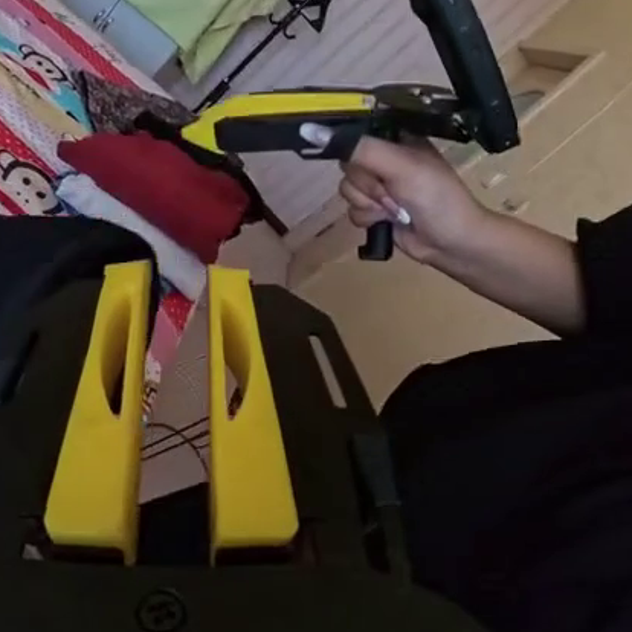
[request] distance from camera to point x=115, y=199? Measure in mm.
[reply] Estimated at 700 mm.
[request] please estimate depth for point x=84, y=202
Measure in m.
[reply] Roughly 0.668 m.
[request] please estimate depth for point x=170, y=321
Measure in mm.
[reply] Maybe 756 mm.
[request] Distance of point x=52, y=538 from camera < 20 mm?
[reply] No
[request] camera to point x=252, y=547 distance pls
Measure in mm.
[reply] Roughly 66 mm.
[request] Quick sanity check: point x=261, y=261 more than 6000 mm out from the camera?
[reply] No
